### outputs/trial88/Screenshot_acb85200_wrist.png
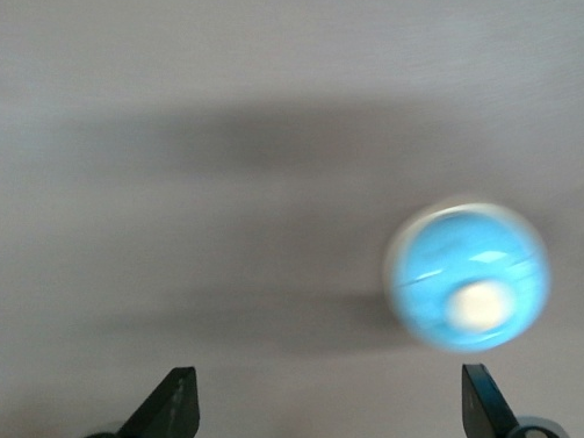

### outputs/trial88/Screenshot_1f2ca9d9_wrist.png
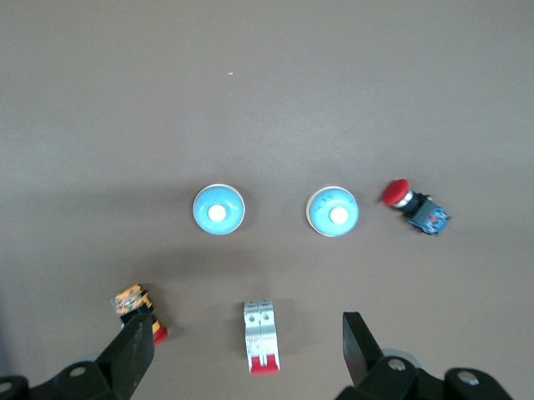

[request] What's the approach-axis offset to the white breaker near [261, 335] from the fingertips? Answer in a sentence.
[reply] The axial distance from the jaws to the white breaker near [261, 335] is 0.191 m.
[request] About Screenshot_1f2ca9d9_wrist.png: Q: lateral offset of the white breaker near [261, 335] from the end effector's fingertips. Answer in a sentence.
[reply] To be in line with the white breaker near [261, 335], the fingertips should slide 0.004 m right.
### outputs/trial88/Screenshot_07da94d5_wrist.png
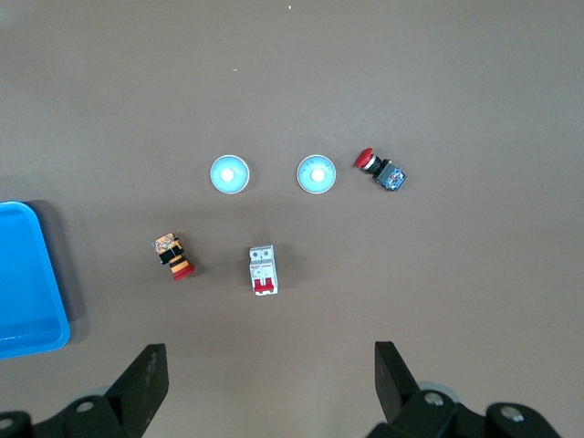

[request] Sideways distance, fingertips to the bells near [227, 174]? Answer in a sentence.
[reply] The side-to-side move that centers the gripper on the bells near [227, 174] is 0.091 m left.
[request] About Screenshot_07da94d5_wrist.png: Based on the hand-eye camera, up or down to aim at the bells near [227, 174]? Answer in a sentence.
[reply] To point straight at the bells near [227, 174], the robot's hand shifts in its camera picture up.
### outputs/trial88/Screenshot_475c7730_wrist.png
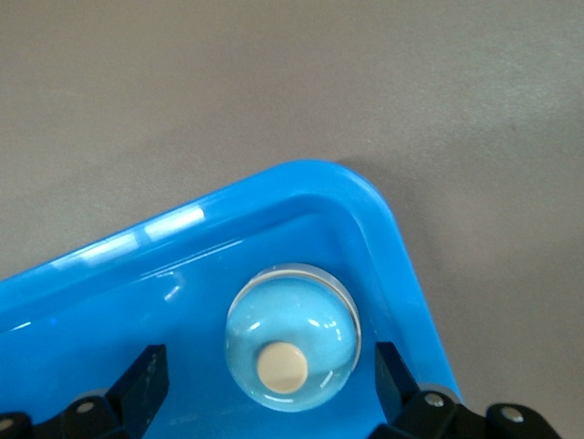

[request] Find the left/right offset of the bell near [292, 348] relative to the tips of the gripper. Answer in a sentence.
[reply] The lateral move that lines the hand up with the bell near [292, 348] is 0.010 m right.
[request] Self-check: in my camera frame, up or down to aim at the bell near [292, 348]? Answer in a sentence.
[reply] To face the bell near [292, 348] head-on, the arm should shift in its camera frame up.
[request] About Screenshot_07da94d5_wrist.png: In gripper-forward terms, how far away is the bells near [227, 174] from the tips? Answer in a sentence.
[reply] Along the tool axis, the bells near [227, 174] sits beyond the tool tip by 0.412 m.
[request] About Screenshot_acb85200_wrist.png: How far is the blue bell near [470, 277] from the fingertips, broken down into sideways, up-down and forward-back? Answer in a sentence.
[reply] Seen from the gripper's frame, the fingertips reach the blue bell near [470, 277] by moving 0.053 m right, 0.034 m up and 0.008 m forward.
